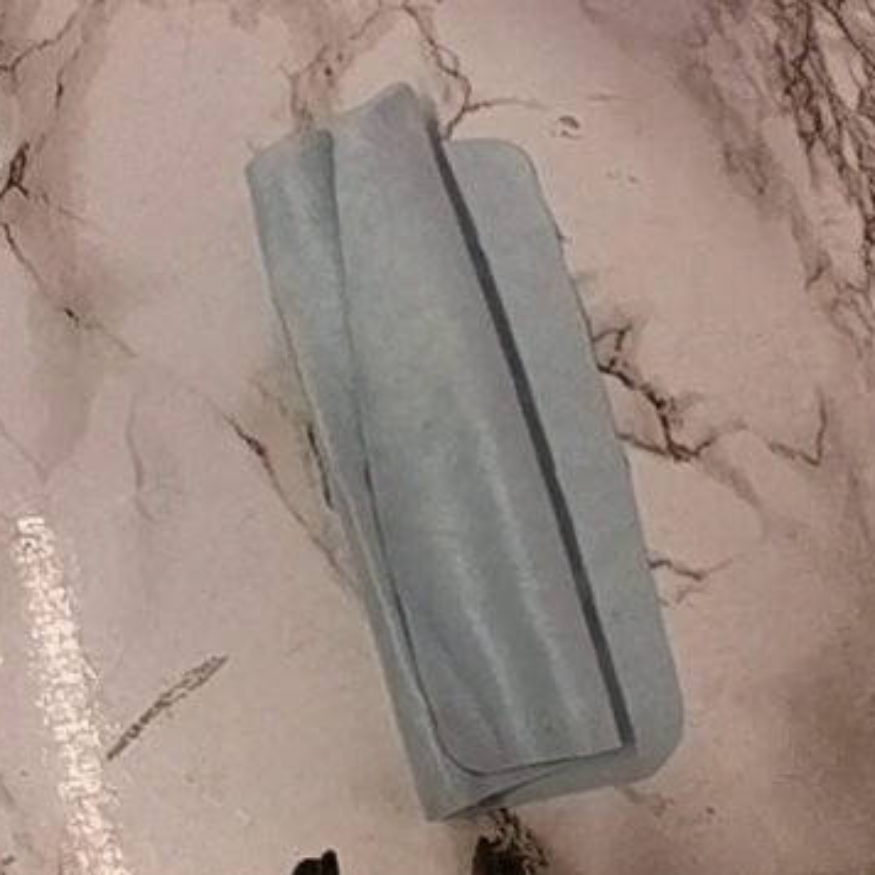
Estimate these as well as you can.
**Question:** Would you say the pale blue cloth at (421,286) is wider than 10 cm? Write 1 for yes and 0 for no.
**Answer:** 0

